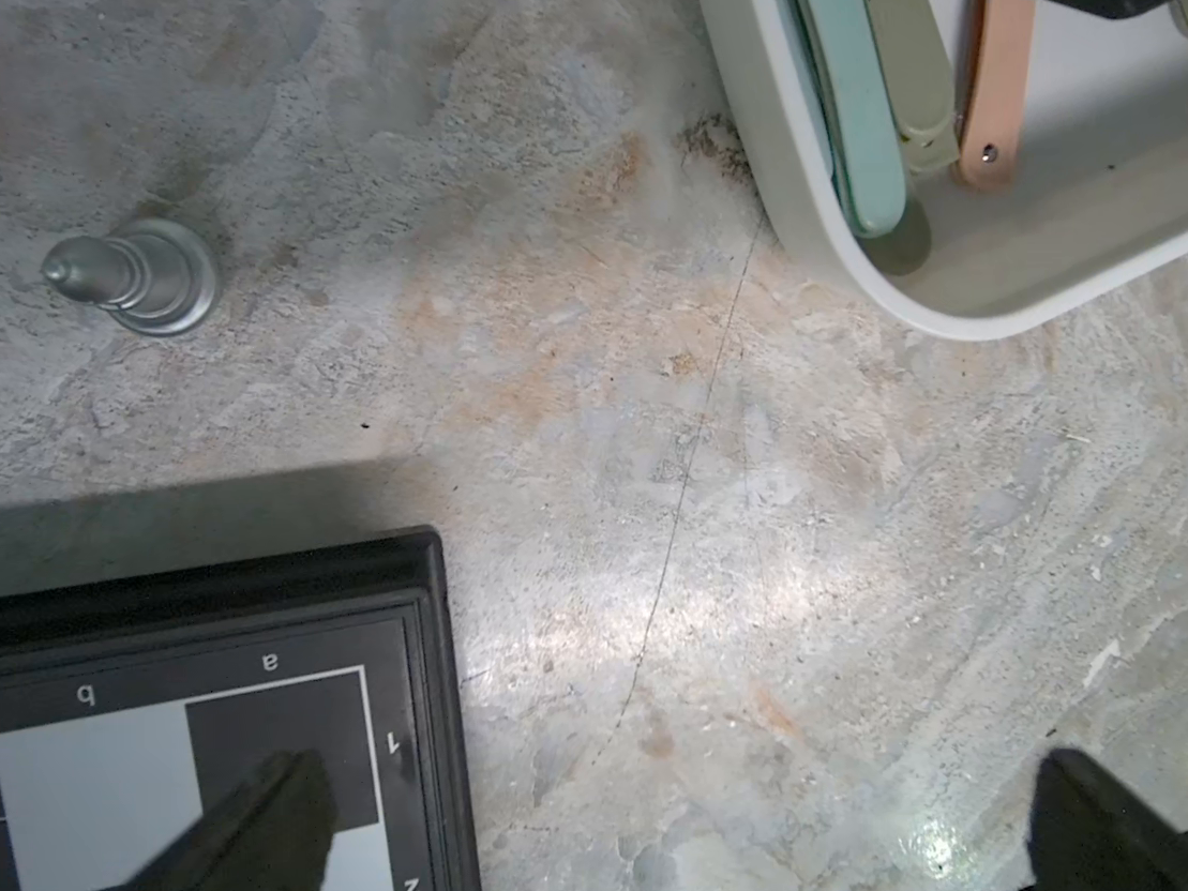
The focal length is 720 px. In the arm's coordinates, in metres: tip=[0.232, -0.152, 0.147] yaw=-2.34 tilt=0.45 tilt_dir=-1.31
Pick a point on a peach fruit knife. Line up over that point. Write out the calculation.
Peach fruit knife: at (998, 87)
Going straight down, the gripper lands at: (567, 504)
Error right in the image: about 0.140 m
Error up in the image: about 0.126 m
Image right, in the arm's axes = (cos(yaw), sin(yaw)) = (cos(-2.34), sin(-2.34)) = (-0.696, -0.718)
Image up, in the arm's axes = (-sin(yaw), cos(yaw)) = (0.718, -0.696)
Move = error right * image right + error up * image up = 0.140 * (-0.696, -0.718) + 0.126 * (0.718, -0.696) = (-0.007, -0.188) m
Target = tip + move = (0.232, -0.152) + (-0.007, -0.188) = (0.225, -0.340) m
Length of the move = sqrt((-0.007)^2 + (-0.188)^2) = 0.188 m
Already lined up (within 0.02 m)? 0.188 >= 0.02, so no
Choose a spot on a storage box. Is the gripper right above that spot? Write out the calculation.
Storage box: at (1103, 273)
Going straight down, the gripper lands at: (567, 504)
Error right in the image: about 0.135 m
Error up in the image: about 0.067 m
Image right, in the arm's axes = (cos(yaw), sin(yaw)) = (cos(-2.34), sin(-2.34)) = (-0.696, -0.718)
Image up, in the arm's axes = (-sin(yaw), cos(yaw)) = (0.718, -0.696)
Move = error right * image right + error up * image up = 0.135 * (-0.696, -0.718) + 0.067 * (0.718, -0.696) = (-0.046, -0.144) m
Target = tip + move = (0.232, -0.152) + (-0.046, -0.144) = (0.186, -0.296) m
Length of the move = sqrt((-0.046)^2 + (-0.144)^2) = 0.151 m
Lined up (within 0.02 m)? 0.151 >= 0.02, so no
